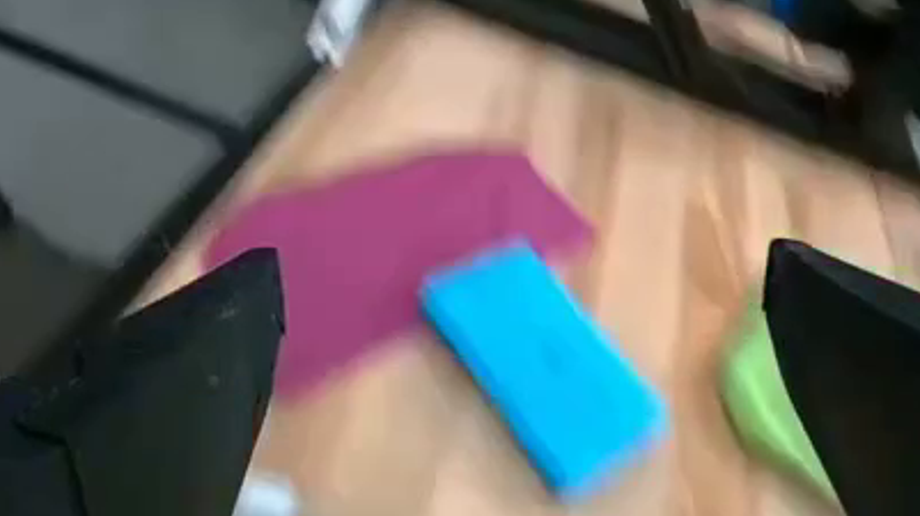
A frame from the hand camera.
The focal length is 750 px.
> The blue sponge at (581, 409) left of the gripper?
no
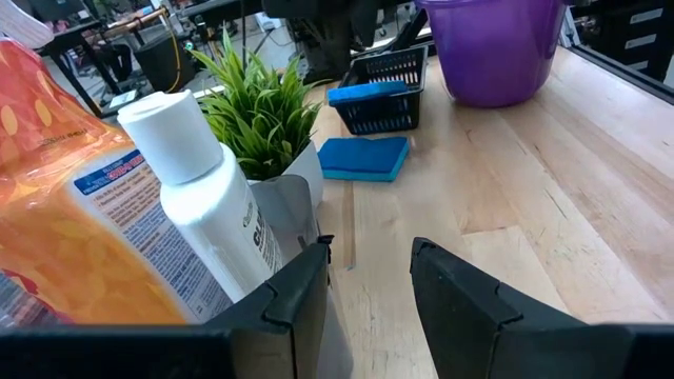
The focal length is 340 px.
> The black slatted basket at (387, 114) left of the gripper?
no
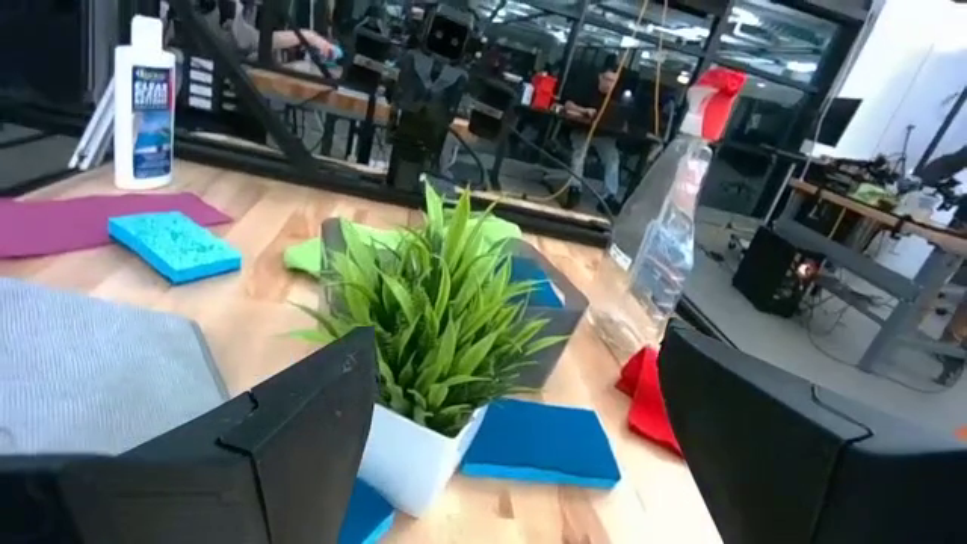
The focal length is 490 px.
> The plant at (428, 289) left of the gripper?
yes
